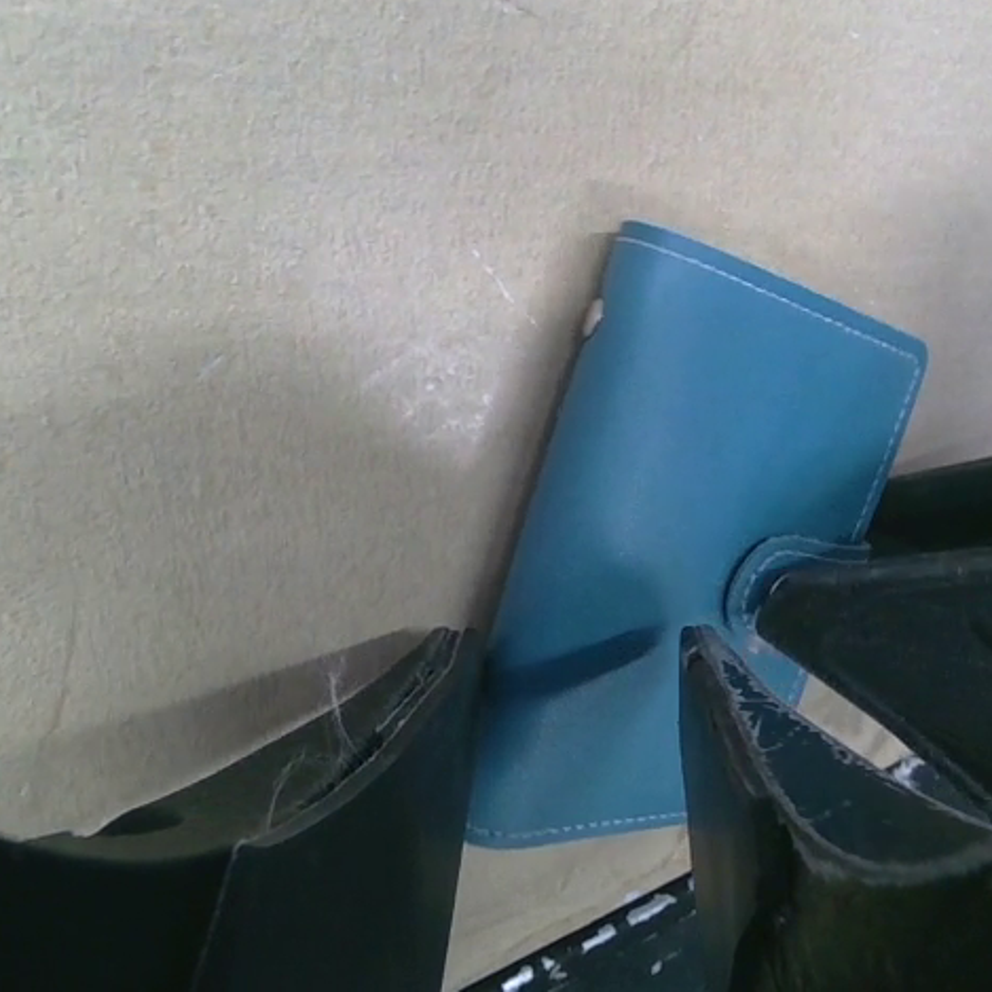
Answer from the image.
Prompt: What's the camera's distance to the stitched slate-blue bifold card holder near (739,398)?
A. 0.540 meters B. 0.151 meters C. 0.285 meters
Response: B

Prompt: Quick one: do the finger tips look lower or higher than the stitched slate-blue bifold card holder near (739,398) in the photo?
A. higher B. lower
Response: B

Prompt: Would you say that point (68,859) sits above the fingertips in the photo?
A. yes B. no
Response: B

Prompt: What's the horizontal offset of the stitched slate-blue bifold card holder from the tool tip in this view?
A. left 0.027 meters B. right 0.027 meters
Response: B

